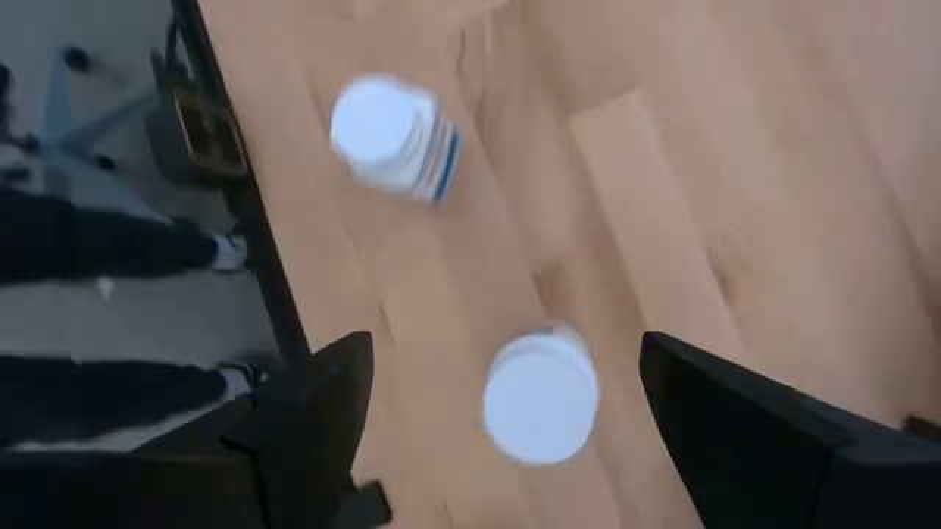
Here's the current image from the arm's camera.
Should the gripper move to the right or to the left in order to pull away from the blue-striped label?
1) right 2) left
1)
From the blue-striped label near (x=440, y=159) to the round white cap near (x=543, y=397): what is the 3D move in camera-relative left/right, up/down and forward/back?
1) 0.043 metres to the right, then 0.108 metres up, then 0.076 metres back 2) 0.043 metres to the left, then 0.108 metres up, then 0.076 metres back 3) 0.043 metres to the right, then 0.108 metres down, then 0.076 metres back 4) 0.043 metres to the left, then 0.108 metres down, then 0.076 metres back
3)
